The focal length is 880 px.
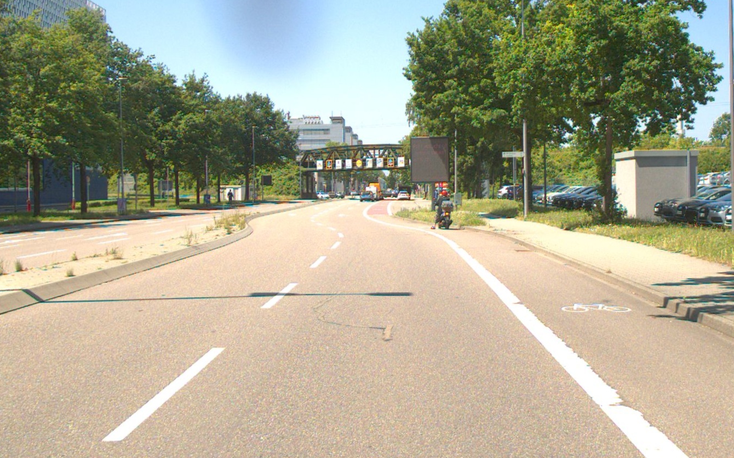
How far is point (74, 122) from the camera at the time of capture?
61.7 metres

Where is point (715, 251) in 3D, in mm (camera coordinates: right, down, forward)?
(6900, 434, 17133)

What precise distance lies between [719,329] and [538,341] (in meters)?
2.29

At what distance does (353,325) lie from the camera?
33.2ft

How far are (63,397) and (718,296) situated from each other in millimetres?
8269

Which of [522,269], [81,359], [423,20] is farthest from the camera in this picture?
[423,20]

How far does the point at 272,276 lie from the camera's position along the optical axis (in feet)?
52.8

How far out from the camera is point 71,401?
681cm

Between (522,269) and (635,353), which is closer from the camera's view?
(635,353)

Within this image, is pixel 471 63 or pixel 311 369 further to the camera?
pixel 471 63

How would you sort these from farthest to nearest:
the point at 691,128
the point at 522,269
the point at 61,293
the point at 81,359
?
the point at 691,128
the point at 522,269
the point at 61,293
the point at 81,359

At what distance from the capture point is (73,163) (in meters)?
71.5

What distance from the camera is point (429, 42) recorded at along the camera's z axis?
47.5m

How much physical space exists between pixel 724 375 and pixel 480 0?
46.7 meters

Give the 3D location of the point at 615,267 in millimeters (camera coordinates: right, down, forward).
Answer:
(4582, 676, 16108)

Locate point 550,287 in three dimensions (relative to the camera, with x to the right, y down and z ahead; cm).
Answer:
(291, 88, 1389)

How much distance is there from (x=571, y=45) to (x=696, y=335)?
19.8 m

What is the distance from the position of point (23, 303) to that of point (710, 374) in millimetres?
8488

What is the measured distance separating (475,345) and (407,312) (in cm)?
246

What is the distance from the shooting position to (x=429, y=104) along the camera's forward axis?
51.8m

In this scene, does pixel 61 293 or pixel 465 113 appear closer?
pixel 61 293

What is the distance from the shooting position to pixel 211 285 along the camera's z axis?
14.7 metres

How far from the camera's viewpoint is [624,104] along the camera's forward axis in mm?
27004
